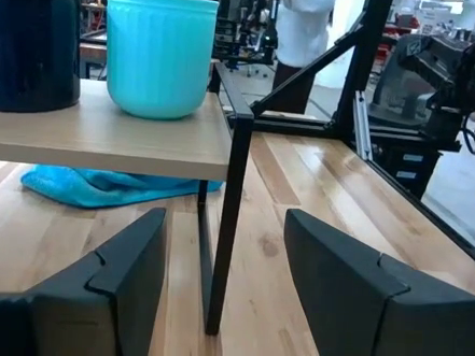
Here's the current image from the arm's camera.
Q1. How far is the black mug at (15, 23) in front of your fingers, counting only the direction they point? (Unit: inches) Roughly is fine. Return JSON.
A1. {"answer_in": 6}

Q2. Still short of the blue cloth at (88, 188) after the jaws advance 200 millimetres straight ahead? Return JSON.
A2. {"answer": true}

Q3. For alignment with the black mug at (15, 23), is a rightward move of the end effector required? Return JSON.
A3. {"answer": false}

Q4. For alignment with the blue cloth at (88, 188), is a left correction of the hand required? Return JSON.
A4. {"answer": true}

